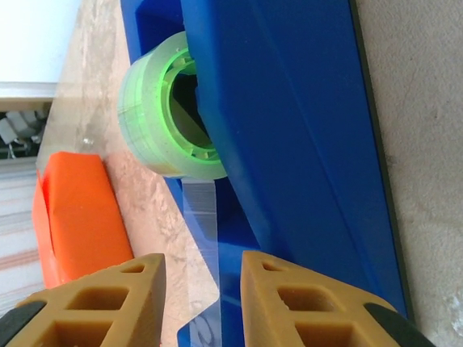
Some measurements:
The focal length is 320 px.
check: width of the green-cored tape roll < 2 inches?
[A] No
[B] Yes
=> [B] Yes
Now find how far the beige table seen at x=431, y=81 is from the green-cored tape roll seen at x=168, y=109.
[A] 3 inches
[B] 6 inches
[C] 2 inches
[D] 1 inch
=> [A] 3 inches
Depth to the blue tape dispenser, please.
[A] 13 inches
[B] 25 inches
[C] 4 inches
[D] 7 inches
=> [C] 4 inches
